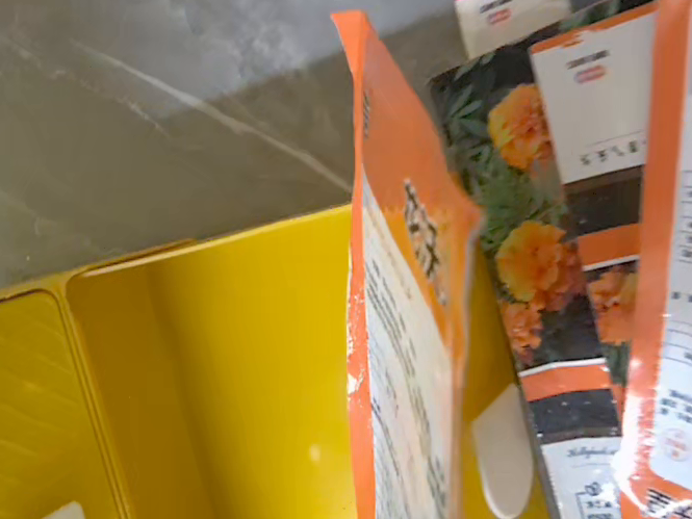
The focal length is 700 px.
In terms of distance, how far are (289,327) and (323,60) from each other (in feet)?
0.376

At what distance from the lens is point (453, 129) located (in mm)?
248

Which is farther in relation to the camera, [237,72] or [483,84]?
[237,72]

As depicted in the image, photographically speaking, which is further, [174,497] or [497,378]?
[174,497]

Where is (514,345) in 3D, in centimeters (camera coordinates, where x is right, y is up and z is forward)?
(6.4, -3.0, 25.7)

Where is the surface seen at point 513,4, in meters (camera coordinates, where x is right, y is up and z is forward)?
(0.059, 0.083, 0.234)

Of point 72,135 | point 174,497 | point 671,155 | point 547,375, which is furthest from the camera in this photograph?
point 72,135

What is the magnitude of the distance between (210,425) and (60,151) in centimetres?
16.6

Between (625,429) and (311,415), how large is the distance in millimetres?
153

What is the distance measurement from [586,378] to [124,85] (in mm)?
261

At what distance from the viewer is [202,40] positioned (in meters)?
0.327

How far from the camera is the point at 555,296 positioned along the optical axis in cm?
24.3

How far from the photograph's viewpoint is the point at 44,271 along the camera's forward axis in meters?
0.446

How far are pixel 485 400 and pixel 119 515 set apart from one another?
162 mm

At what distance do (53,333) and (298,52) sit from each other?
0.473 feet

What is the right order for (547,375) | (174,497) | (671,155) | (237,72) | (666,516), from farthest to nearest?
(174,497), (237,72), (547,375), (666,516), (671,155)

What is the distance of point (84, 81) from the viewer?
38.4 cm

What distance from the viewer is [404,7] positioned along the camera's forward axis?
0.262m

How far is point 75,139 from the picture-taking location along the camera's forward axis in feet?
1.310

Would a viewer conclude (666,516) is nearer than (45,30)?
Yes

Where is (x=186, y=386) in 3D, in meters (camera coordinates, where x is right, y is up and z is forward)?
(-0.078, -0.060, 0.376)

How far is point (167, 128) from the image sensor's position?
0.354 m

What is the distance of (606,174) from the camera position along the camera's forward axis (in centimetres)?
21.5
